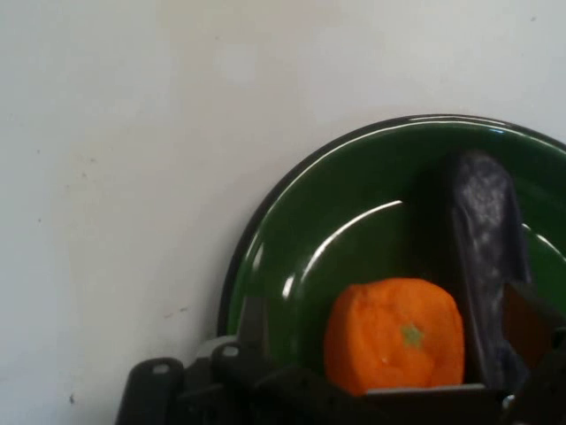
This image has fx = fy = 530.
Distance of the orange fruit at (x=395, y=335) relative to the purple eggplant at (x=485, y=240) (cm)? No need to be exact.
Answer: 6 cm
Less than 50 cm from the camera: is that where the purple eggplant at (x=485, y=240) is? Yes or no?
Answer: yes
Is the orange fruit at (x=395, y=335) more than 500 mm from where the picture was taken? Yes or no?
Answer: no
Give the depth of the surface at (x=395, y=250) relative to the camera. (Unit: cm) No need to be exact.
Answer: 25 cm
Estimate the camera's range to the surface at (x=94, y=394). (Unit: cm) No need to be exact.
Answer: 22 cm
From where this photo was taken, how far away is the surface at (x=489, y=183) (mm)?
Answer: 233 mm
